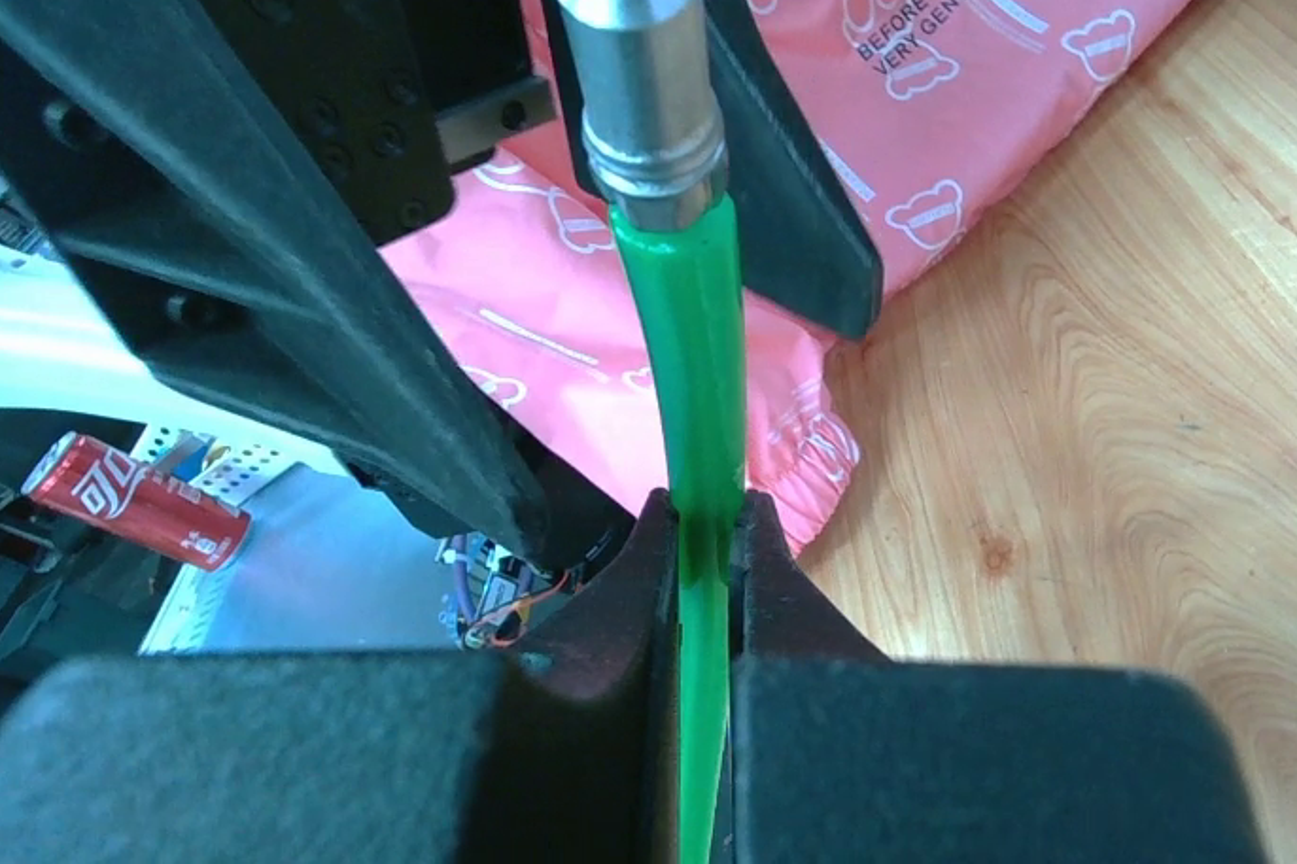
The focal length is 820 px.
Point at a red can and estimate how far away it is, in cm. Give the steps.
Position in the image: (131, 496)
Endpoints: (123, 537), (155, 465)
Size in pixels = √((155 − 123)² + (537 − 465)²) = 79 px
Physical size ≈ 6.4 cm
Depth = focal length × physical size ÷ size in pixels = 820 × 6.4 ÷ 79 = 66.4 cm
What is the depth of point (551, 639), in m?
0.081
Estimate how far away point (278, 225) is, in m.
0.088
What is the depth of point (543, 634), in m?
0.084
